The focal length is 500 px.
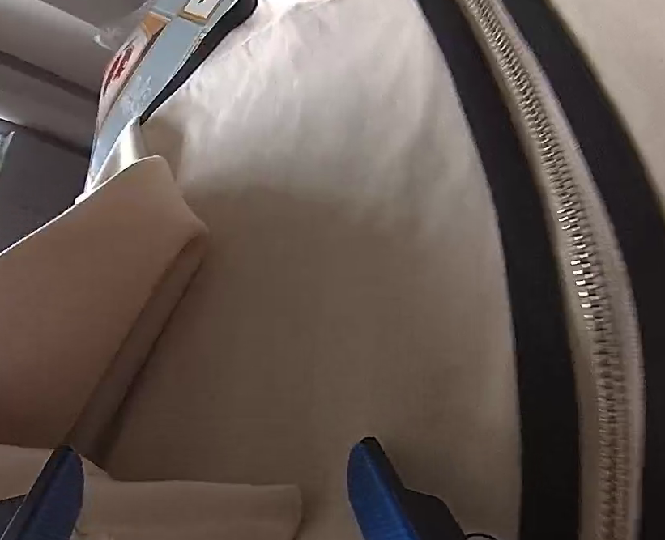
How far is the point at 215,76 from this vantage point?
0.26m

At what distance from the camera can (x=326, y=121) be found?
0.597 feet

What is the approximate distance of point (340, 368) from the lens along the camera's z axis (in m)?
0.14

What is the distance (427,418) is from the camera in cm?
11.7

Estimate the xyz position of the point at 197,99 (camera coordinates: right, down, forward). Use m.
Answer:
(-0.072, -0.099, 0.265)

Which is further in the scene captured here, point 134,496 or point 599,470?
point 134,496

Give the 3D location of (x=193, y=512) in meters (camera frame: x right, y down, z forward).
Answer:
(-0.035, 0.065, 0.119)

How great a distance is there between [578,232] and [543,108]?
1.50 inches

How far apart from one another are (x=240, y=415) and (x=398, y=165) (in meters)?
0.09

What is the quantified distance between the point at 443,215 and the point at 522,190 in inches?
0.95

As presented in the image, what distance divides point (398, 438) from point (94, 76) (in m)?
1.68

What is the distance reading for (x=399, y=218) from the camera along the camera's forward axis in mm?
146

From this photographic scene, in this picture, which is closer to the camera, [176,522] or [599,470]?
[599,470]

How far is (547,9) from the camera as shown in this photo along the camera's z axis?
13.1cm

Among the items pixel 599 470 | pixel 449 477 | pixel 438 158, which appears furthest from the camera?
pixel 438 158

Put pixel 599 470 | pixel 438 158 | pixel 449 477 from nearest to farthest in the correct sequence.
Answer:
pixel 599 470, pixel 449 477, pixel 438 158

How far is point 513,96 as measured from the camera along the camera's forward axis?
0.13m

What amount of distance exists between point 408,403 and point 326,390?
27 mm

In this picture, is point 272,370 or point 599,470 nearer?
point 599,470

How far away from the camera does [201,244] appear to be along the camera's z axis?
20.0 cm

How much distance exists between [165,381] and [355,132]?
0.392 feet

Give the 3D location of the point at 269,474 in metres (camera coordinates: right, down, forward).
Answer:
(-0.017, 0.060, 0.138)

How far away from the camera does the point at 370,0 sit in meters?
0.19
